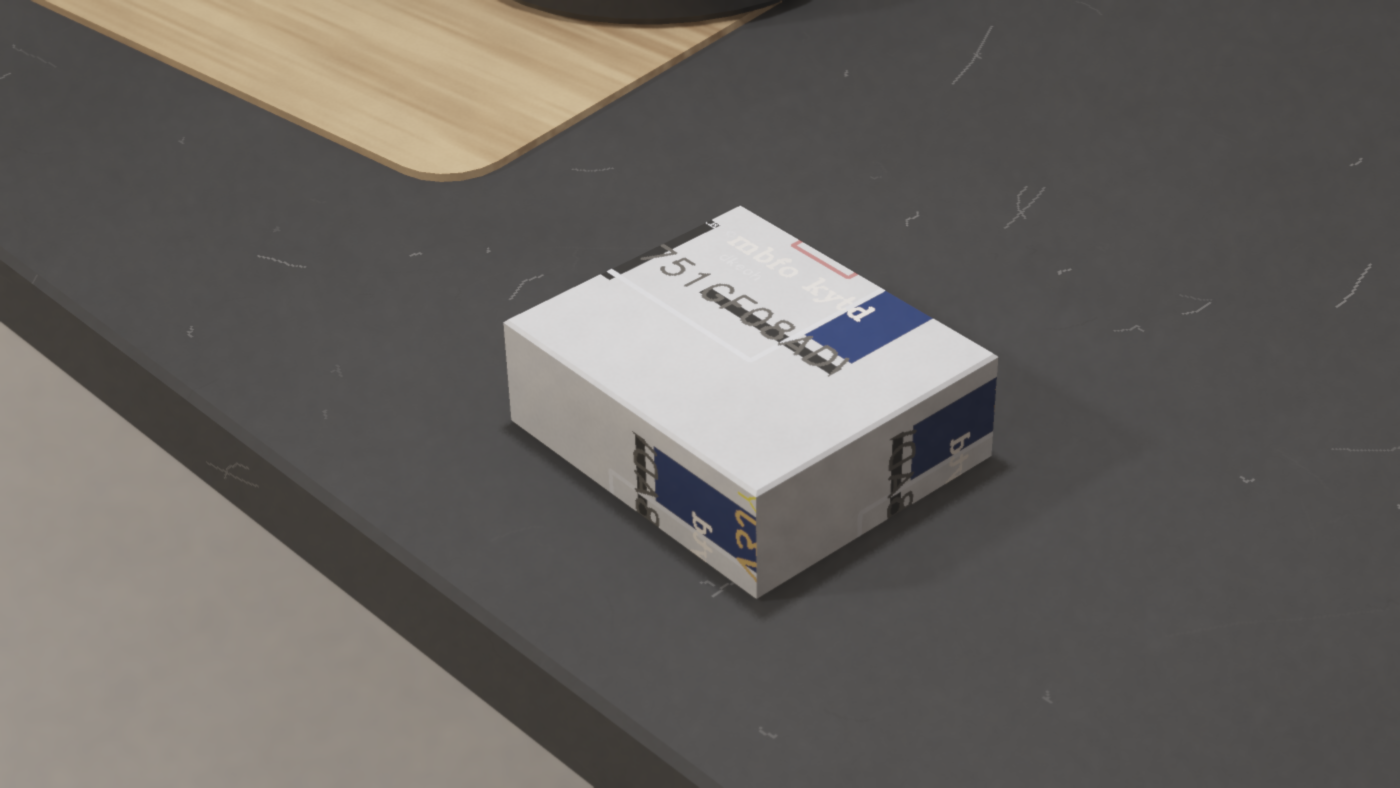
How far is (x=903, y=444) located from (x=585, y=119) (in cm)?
18.7

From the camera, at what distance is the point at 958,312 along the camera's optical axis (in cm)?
57.6

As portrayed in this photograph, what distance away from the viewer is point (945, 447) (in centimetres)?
51.6

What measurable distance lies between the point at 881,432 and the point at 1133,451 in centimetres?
6.8

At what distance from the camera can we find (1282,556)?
1.647ft

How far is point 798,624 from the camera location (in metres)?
0.488

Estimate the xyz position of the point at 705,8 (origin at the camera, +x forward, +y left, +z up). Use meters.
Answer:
(0.685, -0.002, 0.110)

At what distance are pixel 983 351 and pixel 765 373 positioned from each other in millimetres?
47

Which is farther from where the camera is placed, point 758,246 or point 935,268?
point 935,268

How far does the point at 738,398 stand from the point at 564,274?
10.4 cm

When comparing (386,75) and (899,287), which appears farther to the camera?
(386,75)

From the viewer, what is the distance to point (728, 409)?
499 millimetres

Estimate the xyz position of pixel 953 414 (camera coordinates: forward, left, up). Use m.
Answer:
(0.512, -0.054, -0.004)

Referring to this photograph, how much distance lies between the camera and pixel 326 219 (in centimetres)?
61.4

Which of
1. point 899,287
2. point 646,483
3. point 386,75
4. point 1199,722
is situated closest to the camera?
point 1199,722

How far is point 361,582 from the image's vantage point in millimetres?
528

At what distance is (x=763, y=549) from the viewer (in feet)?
1.597
